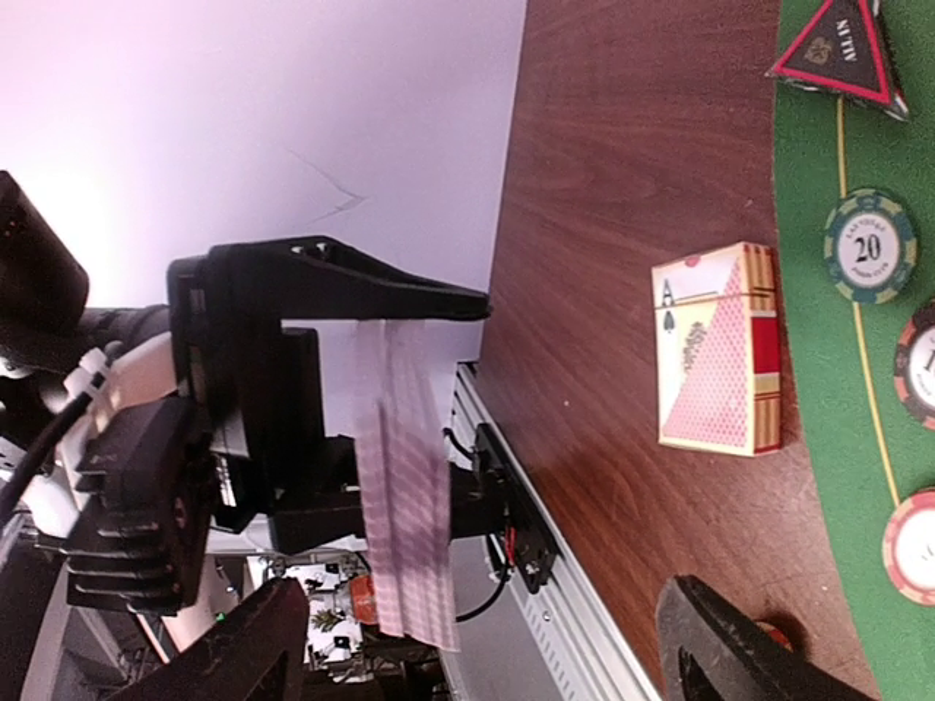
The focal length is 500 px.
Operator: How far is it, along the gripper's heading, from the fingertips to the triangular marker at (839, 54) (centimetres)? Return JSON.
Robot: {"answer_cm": 10.0}
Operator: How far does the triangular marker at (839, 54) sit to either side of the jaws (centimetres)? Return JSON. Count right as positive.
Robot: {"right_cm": 13.6}
